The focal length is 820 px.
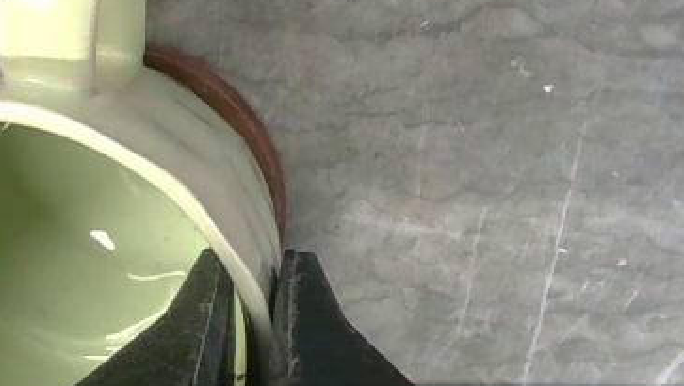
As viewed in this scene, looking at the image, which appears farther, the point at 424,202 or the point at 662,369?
the point at 662,369

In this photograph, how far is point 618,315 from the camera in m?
0.242

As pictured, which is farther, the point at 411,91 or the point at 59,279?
the point at 411,91

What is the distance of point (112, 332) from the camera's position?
195mm

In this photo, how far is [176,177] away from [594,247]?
153 millimetres

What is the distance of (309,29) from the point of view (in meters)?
0.207

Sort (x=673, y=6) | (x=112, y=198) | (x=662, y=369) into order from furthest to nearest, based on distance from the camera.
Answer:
1. (x=662, y=369)
2. (x=673, y=6)
3. (x=112, y=198)

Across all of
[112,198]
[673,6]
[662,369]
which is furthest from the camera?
[662,369]

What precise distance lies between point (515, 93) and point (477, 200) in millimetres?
31

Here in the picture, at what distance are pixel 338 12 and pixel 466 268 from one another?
0.080 meters

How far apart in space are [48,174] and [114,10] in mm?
71

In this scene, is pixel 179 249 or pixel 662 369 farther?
pixel 662 369

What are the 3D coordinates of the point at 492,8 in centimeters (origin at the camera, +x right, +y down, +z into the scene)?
(3.8, -4.7, 21.0)

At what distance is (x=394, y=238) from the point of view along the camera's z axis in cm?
22.8

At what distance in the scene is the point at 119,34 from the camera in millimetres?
127

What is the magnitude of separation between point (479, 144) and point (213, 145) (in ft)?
0.319

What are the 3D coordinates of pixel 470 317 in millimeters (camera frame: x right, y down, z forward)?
(36, 35, 238)

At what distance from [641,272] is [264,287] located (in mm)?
152

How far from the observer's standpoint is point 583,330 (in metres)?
0.242

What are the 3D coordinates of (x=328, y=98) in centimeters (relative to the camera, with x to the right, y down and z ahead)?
(-0.4, -2.5, 21.3)

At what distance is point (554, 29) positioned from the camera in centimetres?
21.3

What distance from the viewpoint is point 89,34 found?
11.7 cm

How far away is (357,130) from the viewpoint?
0.217 metres
